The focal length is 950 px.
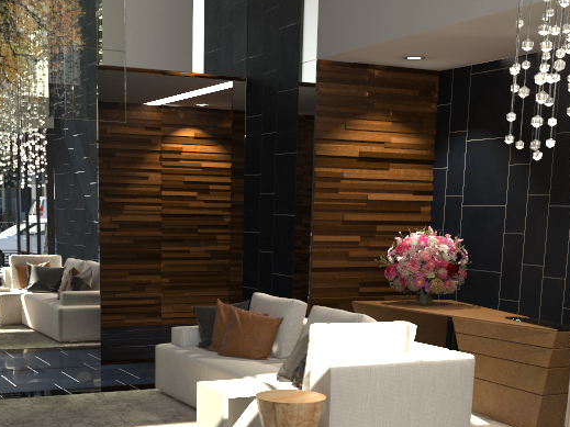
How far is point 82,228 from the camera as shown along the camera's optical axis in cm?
902

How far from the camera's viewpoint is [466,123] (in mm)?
8855

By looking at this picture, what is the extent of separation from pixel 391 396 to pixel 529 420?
1.67 metres

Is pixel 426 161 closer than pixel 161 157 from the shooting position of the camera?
Yes

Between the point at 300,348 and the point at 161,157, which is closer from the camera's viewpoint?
the point at 300,348

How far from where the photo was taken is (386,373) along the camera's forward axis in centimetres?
547

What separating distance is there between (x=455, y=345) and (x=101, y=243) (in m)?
5.20

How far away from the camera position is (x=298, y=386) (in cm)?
590

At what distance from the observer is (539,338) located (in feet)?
22.2

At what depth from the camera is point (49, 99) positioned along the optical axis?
7950mm

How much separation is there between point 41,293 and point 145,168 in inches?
151

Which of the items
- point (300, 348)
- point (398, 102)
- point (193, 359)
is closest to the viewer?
point (300, 348)

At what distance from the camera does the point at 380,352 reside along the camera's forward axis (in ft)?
18.8

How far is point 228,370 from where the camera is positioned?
259 inches

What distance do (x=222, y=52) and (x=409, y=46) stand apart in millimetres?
2383

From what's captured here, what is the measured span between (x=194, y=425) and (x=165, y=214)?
20.4ft

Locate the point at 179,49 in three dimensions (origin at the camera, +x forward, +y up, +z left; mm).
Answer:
(9483, 1514, 1013)

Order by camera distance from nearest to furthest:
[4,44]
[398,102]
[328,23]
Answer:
1. [4,44]
2. [328,23]
3. [398,102]

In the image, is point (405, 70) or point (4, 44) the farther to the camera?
point (405, 70)

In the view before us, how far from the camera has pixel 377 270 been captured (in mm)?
8966

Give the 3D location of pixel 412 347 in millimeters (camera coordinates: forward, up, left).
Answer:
(5859, -824, -789)

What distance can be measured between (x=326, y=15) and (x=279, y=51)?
0.85 metres

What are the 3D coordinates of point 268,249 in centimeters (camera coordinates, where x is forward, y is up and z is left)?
(934, -36, 16)
